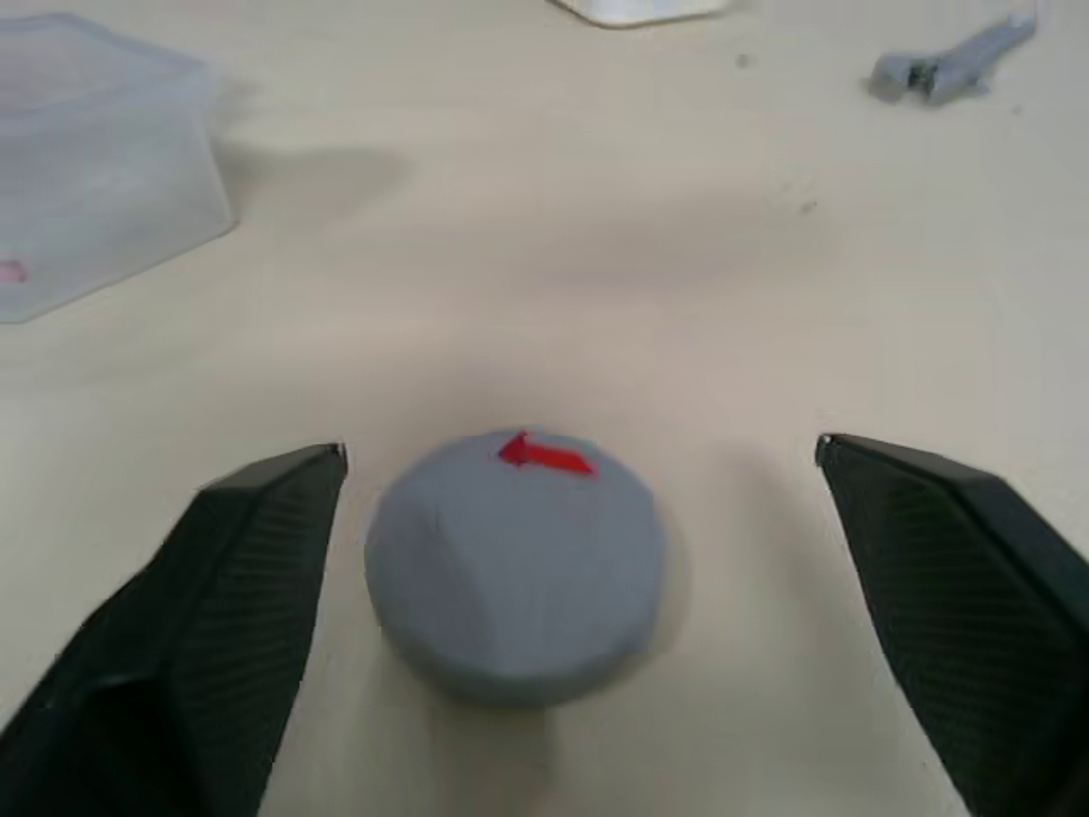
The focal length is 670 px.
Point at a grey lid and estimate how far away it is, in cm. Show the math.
Position in the image: (516, 560)
Opposite edges: (366, 567), (666, 567)
Apparent size = 666 - 366 = 300 px
Physical size: about 4.6 cm
Depth = focal length * physical size / apparent size = 670 * 4.6 / 300 = 10.3 cm
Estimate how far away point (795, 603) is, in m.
0.10
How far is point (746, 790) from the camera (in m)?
0.09
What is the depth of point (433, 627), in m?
0.10
